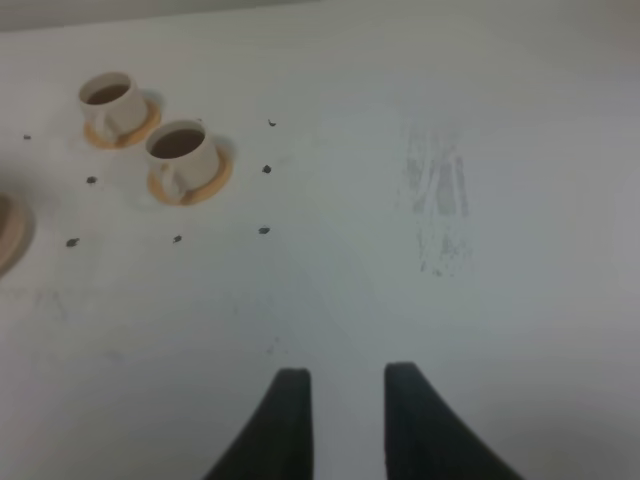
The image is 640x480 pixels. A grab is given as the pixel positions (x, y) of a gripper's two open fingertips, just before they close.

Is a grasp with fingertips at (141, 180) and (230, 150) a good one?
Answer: Yes

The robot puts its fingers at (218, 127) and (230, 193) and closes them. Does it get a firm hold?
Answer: No

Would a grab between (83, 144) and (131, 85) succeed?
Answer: Yes

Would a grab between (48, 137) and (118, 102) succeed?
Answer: No

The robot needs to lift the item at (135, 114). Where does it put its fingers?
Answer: [[81, 131], [148, 95]]

